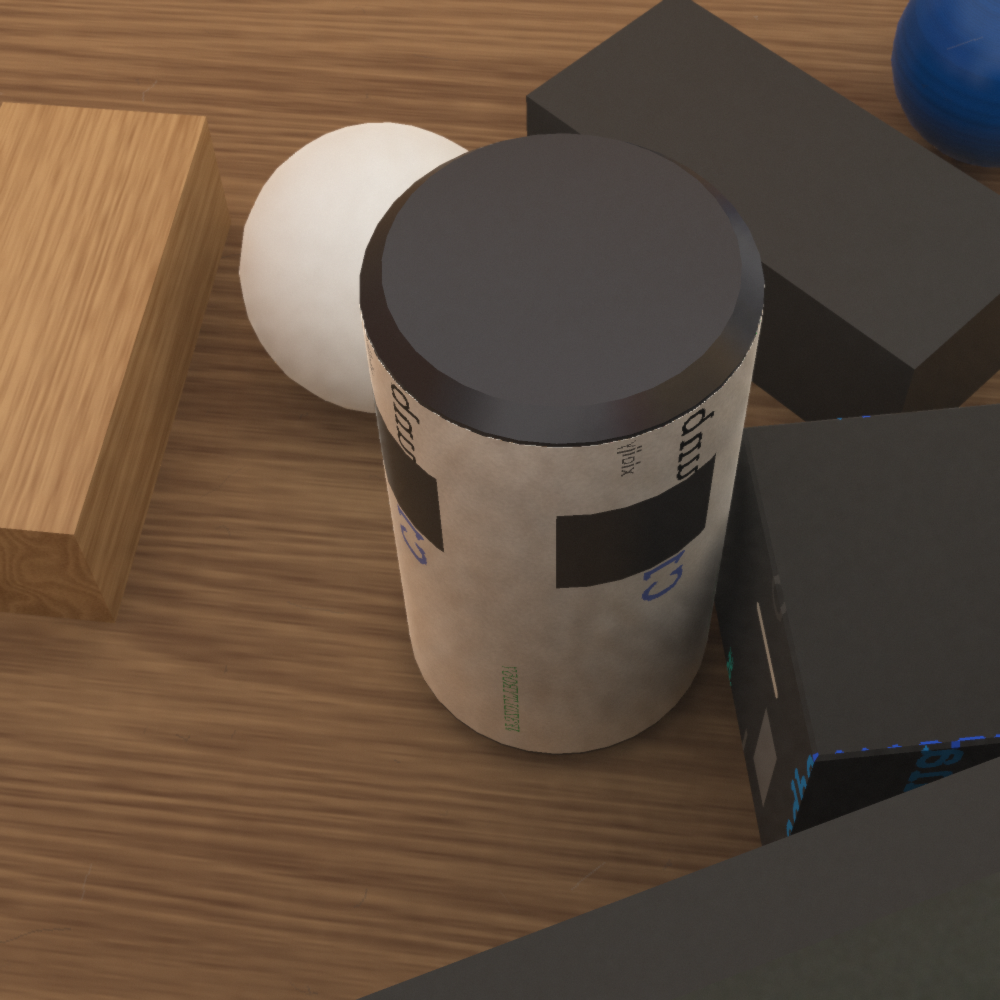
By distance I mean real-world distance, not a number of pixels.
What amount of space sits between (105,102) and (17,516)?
0.552 feet

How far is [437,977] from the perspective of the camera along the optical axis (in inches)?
5.92

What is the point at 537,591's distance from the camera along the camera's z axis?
285mm

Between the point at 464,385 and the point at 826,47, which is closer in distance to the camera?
the point at 464,385

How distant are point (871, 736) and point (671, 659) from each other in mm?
57

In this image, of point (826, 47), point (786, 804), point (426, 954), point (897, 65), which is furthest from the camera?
point (826, 47)

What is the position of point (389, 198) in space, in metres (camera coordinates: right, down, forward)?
(-0.024, -0.064, 0.347)

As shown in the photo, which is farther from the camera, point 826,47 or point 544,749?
point 826,47

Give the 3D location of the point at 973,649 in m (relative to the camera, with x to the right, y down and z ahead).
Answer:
(0.083, 0.026, 0.284)

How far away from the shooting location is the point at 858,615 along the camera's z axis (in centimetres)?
28.8

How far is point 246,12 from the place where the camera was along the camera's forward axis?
479mm

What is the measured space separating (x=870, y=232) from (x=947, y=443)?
0.261 ft

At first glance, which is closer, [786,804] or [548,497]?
[548,497]

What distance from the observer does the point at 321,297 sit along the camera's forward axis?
0.35 meters

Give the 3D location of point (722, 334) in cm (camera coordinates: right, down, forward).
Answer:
(3.5, -2.6, 25.2)

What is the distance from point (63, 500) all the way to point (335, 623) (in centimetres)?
6.6

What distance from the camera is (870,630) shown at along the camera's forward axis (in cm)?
28.6

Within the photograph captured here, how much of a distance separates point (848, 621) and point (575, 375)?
7.5cm

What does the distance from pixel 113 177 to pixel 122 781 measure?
0.14m

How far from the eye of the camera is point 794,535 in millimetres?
297

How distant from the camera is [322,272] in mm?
347

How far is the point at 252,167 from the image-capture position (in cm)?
44.4

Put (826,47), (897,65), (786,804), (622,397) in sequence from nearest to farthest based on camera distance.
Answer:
1. (622,397)
2. (786,804)
3. (897,65)
4. (826,47)
